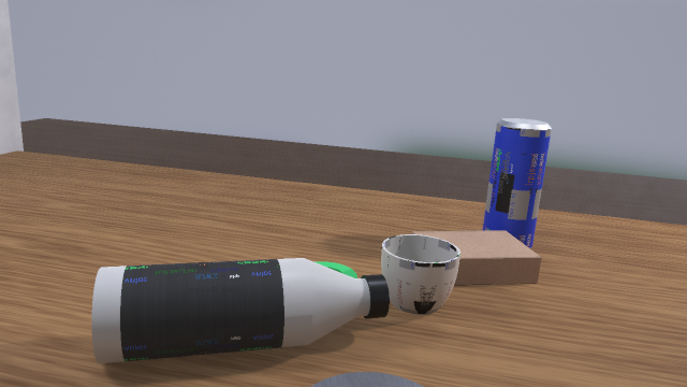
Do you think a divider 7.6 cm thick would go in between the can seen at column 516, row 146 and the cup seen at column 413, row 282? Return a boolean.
true
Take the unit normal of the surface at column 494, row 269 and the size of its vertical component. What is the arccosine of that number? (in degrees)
roughly 90°
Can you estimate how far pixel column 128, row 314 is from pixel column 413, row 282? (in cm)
roughly 19.8 cm
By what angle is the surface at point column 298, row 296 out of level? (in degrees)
roughly 56°
